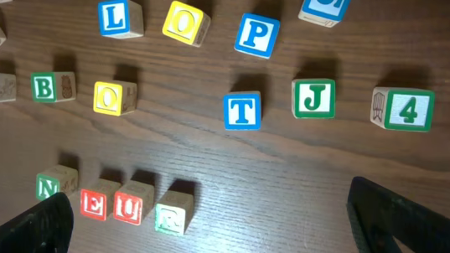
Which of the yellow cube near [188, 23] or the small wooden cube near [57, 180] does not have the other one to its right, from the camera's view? the yellow cube
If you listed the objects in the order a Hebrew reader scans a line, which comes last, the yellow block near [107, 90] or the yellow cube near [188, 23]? the yellow block
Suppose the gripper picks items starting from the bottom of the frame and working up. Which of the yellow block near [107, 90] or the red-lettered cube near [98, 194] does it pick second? the yellow block
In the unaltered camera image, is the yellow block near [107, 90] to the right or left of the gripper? left
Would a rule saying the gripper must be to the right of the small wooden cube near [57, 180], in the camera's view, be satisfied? yes
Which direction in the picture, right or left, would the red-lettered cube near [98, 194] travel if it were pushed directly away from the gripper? left
